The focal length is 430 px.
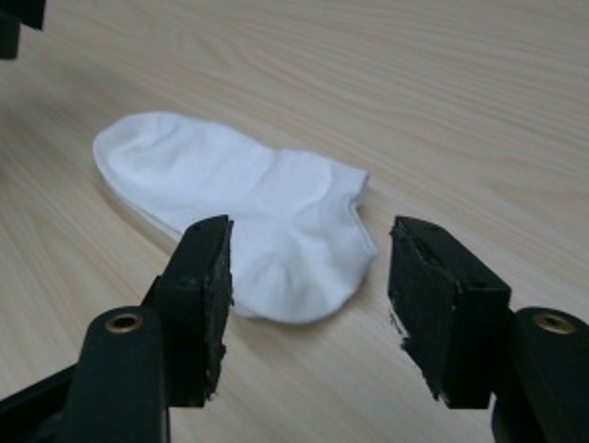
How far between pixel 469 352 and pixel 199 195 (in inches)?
7.36

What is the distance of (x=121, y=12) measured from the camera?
404 mm

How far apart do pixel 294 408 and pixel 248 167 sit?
0.127 m

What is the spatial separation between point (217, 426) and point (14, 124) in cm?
27.5

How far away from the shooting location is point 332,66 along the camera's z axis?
1.020 feet

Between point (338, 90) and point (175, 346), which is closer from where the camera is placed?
point (175, 346)

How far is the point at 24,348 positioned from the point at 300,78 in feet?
0.771

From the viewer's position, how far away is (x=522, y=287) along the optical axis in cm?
19.3

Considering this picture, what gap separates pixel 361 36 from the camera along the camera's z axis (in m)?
0.331

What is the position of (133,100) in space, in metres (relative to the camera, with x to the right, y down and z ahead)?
(-0.118, -0.089, 0.311)

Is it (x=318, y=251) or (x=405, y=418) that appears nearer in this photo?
(x=405, y=418)

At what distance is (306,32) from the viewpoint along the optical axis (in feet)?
1.124

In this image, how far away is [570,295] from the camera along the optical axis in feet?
0.620

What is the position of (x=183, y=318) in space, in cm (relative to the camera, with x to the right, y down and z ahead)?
(-1.8, 1.6, 7.0)

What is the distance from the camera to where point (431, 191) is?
231 mm

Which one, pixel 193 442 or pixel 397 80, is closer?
pixel 193 442

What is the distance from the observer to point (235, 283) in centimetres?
19.4

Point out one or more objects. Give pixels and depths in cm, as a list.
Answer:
- cuff (353, 201): 21.0 cm
